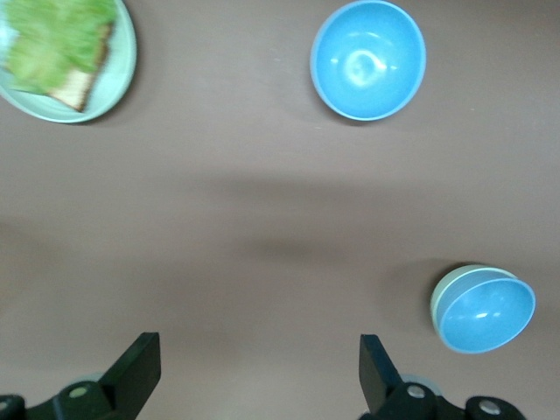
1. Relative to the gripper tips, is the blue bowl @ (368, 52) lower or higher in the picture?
higher
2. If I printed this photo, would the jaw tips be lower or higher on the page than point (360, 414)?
higher
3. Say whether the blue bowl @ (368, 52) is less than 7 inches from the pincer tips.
no
